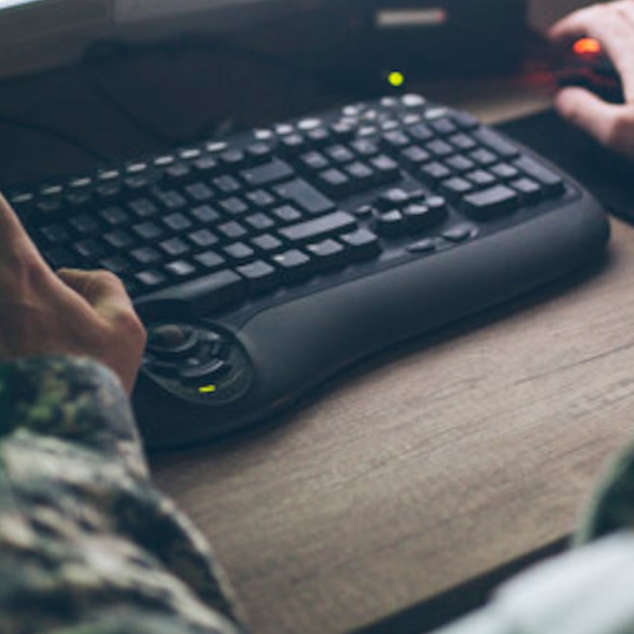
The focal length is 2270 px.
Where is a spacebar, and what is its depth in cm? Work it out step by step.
Position in the image: (197, 294)
Edges: (136, 305), (242, 286)
Span in pixels = sqrt((242 - 136)^2 + (305 - 286)^2) = 108 px
True span: about 5.8 cm
Distance from the camera = focal length * true span / span in pixels = 2270 * 5.8 / 108 = 121.9 cm
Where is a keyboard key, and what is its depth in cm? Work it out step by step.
Position in the image: (318, 226)
Edges: (283, 235), (355, 219)
Span in pixels = sqrt((355 - 283)^2 + (235 - 219)^2) = 74 px
True span: about 4.2 cm
Distance from the camera = focal length * true span / span in pixels = 2270 * 4.2 / 74 = 128.8 cm
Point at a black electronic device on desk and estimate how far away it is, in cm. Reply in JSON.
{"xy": [289, 256], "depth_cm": 126.3}
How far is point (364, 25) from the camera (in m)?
1.606
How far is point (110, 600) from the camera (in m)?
0.967
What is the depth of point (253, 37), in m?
1.663
